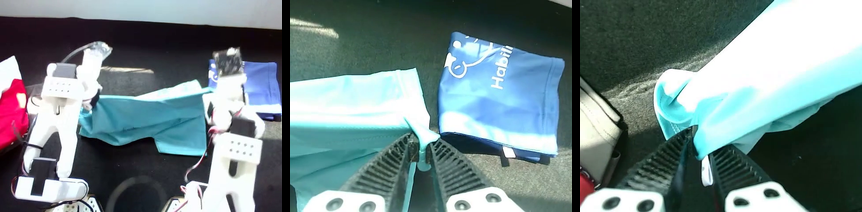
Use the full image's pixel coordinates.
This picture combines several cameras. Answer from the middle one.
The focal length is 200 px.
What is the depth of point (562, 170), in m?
0.294
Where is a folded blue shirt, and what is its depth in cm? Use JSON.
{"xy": [501, 106], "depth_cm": 27.9}
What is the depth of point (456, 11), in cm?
33.9
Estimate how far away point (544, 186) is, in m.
0.279
